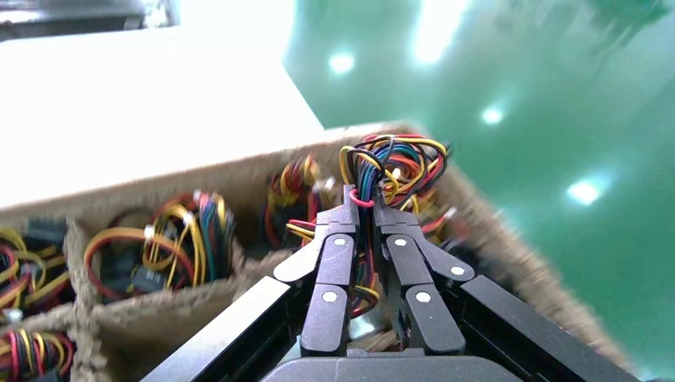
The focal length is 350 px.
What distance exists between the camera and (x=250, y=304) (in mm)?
88

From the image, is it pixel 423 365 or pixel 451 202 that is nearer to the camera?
pixel 423 365

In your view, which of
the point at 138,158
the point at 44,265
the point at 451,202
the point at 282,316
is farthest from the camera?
the point at 138,158

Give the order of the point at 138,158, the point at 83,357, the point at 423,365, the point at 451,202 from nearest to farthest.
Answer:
the point at 423,365 → the point at 83,357 → the point at 451,202 → the point at 138,158

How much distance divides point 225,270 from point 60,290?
105mm

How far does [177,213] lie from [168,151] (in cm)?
42.8

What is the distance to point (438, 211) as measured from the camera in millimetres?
299

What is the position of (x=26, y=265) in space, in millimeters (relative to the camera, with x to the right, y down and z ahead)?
(-205, 46, 224)

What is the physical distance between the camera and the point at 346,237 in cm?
11.9

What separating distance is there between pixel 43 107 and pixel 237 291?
661 mm

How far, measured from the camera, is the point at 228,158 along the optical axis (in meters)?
0.280

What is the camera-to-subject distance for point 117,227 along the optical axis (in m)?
0.259

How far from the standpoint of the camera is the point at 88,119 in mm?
633

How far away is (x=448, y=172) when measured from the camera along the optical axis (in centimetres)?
30.6

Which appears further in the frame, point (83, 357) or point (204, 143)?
point (204, 143)

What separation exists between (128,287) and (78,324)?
0.140 feet

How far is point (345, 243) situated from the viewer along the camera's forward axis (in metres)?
0.115

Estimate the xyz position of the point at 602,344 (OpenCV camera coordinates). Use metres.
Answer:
(0.169, 0.097, 0.222)

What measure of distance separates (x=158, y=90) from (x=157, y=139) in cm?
15.1

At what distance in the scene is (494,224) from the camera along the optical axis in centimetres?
27.4

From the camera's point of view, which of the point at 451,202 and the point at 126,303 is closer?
the point at 126,303

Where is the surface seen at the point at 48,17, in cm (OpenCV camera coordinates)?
(-119.7, -72.6, 141.3)

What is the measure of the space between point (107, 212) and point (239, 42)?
750mm
